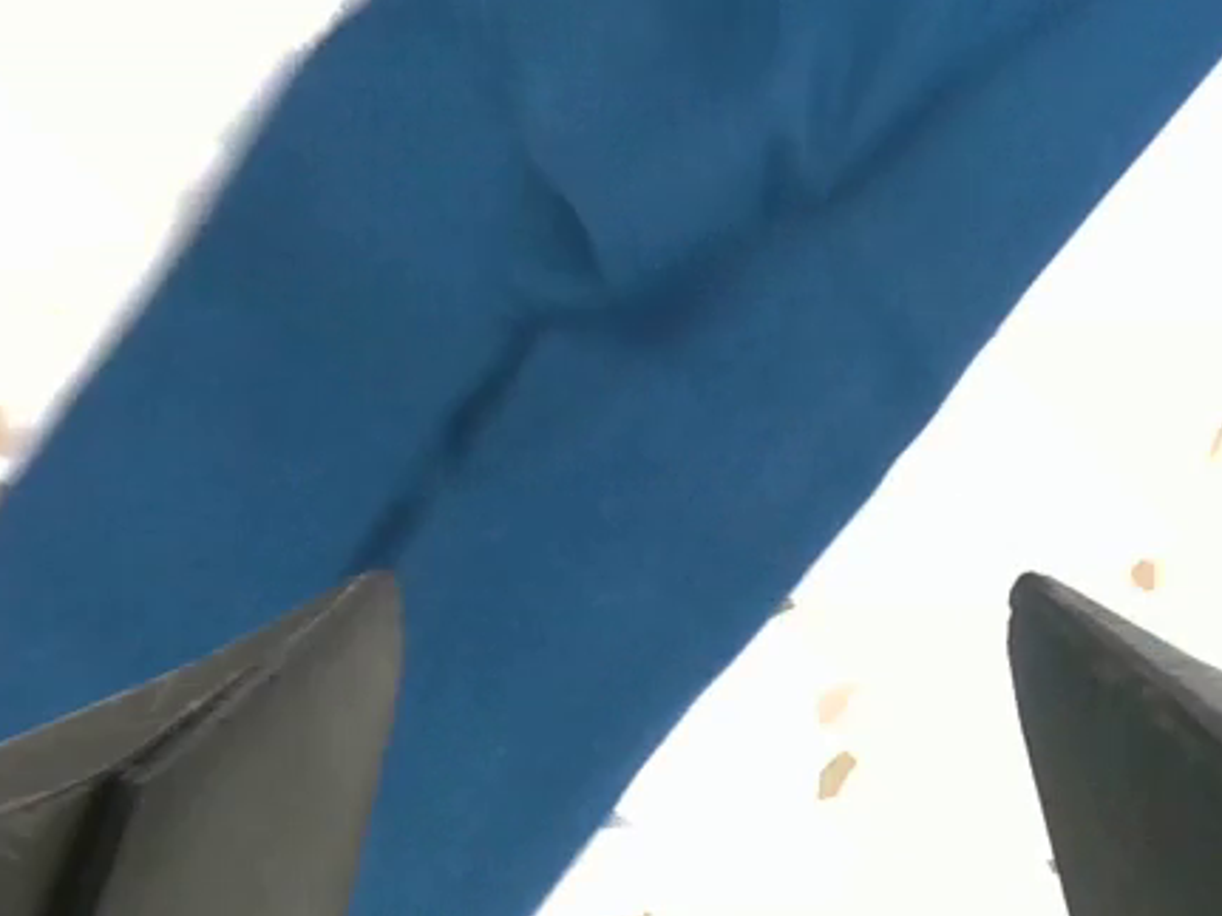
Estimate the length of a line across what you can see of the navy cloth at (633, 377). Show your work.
Real size ≈ 19.9 cm
Edge pixels: (274, 109), (839, 532)
Size in the image = √((839 − 274)² + (532 − 109)²) = 706 px
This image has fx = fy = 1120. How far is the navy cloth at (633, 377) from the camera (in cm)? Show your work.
Depth = focal length × real size / size in the image = 1120 × 19.9 / 706 = 31.6 cm
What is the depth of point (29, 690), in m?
0.331
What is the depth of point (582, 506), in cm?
32.2
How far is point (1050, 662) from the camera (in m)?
0.136
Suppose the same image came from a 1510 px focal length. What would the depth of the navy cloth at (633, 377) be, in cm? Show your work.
Depth = focal length × real size / size in the image = 1510 × 19.9 / 706 = 42.6 cm
